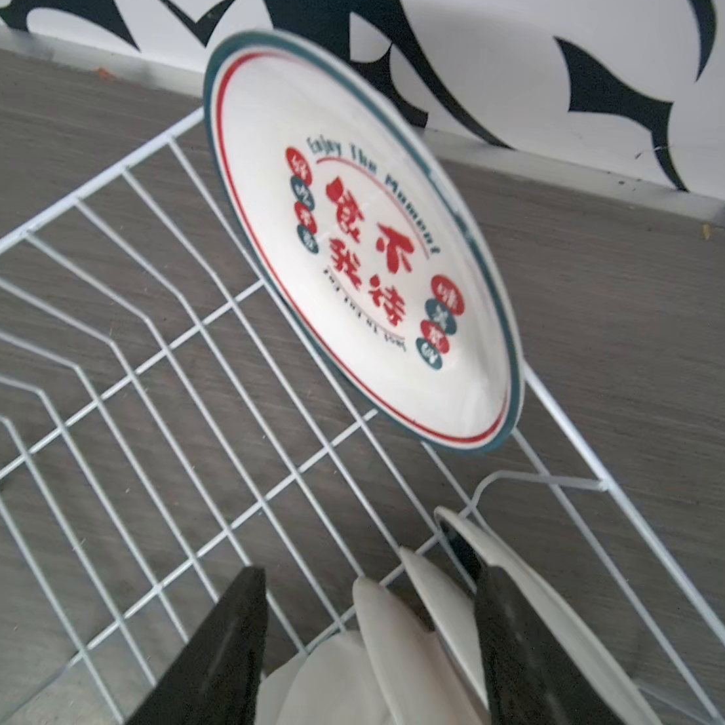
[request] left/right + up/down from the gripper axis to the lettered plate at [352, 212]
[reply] The gripper should go 14 mm to the left and 47 mm up.
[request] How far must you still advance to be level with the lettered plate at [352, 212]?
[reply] Something like 131 mm.
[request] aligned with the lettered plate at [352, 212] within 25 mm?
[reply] Nope
